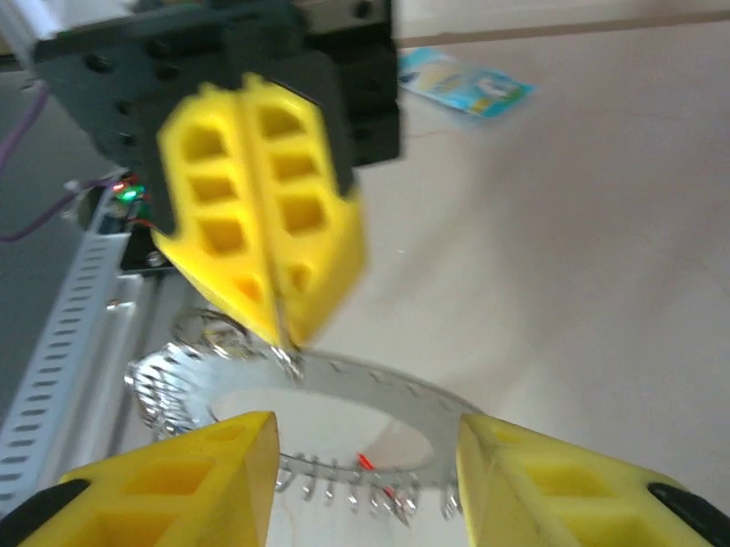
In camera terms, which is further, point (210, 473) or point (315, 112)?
point (315, 112)

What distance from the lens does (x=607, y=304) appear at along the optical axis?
0.343 meters

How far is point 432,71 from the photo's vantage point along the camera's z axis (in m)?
0.542

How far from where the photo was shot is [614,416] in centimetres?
29.2

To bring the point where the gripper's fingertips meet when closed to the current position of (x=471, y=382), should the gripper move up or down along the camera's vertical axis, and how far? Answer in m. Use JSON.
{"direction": "down", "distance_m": 0.042}

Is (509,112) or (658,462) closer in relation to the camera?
(658,462)

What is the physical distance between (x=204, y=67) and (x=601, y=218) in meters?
0.377

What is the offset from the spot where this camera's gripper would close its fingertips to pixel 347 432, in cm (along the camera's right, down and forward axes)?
(-1.2, 7.2, 20.2)

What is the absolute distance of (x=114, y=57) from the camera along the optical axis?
0.117 meters

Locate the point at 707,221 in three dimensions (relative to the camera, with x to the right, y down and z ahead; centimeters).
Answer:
(30.1, -4.5, 38.7)

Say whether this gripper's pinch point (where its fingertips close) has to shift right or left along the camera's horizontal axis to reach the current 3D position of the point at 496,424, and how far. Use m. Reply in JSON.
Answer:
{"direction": "right", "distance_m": 0.024}

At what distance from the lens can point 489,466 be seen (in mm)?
73

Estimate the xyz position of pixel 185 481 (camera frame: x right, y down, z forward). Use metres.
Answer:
(-0.029, 0.034, 0.073)

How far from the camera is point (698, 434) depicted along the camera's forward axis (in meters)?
0.281

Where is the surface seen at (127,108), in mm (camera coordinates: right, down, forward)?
(-69, -49, 131)

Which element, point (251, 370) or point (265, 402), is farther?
point (265, 402)

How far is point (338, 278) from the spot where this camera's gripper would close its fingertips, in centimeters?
3.7

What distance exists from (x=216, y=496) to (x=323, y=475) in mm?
237

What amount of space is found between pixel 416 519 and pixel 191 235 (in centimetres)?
23.1

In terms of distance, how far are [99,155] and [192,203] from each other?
1.563 ft

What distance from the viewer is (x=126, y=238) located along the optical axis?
16.36 inches

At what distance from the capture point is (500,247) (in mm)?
384

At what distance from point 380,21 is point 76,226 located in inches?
16.15

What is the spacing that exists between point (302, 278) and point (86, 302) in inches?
13.60

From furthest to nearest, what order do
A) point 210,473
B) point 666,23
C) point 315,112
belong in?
point 666,23 > point 315,112 > point 210,473

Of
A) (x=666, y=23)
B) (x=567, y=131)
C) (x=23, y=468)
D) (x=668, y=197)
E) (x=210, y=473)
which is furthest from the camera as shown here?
(x=666, y=23)

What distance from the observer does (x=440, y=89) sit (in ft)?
1.674
